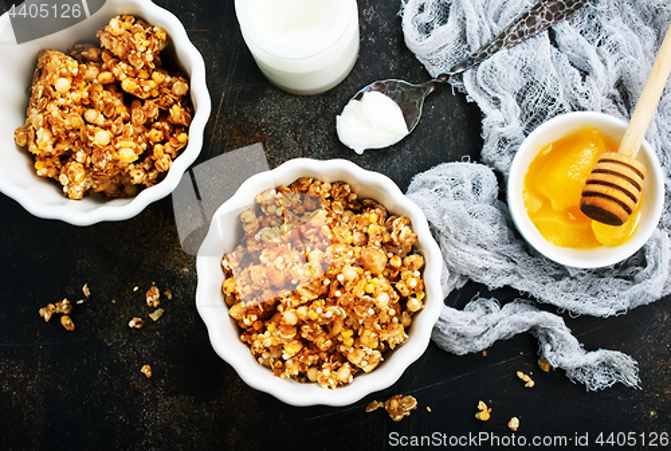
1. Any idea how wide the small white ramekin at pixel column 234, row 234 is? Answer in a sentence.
The real-world width of the small white ramekin at pixel column 234, row 234 is close to 11.2 centimeters.
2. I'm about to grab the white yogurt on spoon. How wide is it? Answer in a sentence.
The real-world width of the white yogurt on spoon is close to 3.0 centimeters.
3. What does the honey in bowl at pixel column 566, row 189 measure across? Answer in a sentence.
The width across the honey in bowl at pixel column 566, row 189 works out to 5.7 centimeters.
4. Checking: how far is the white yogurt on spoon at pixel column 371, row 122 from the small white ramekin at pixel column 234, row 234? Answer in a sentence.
A straight line from the white yogurt on spoon at pixel column 371, row 122 to the small white ramekin at pixel column 234, row 234 would be 9.4 centimeters long.
